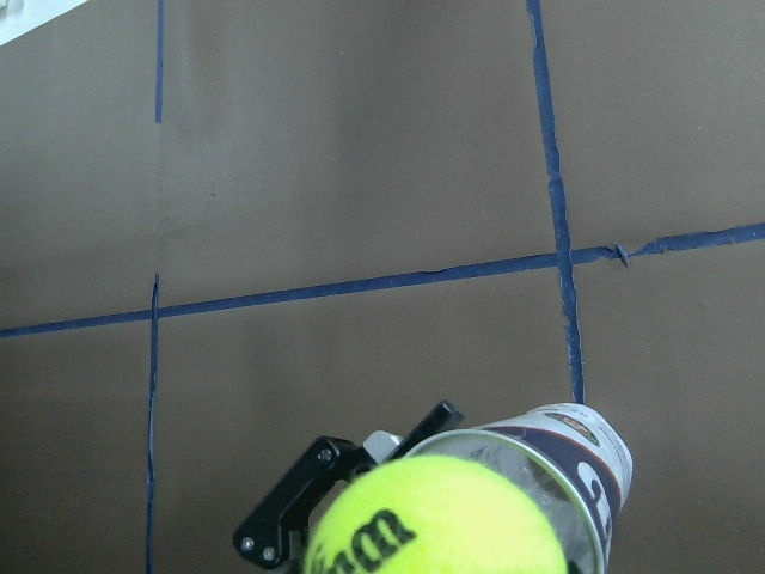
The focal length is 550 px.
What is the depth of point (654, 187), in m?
0.369
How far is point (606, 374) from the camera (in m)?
0.367
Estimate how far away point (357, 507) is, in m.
0.127
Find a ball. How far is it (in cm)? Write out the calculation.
Pixel: (428, 513)
Endpoints: (324, 514), (543, 514)
Size in pixels = 543 - 324 = 219 px
Real size ≈ 5.1 cm
Distance = focal length · real size / size in pixels = 550 · 5.1 / 219 = 12.8 cm
